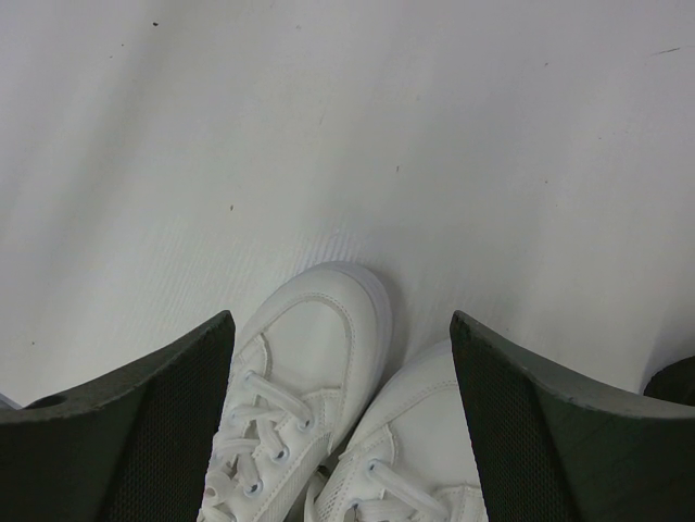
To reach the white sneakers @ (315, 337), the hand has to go left.
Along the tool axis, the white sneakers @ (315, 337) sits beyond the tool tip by 34 millimetres.
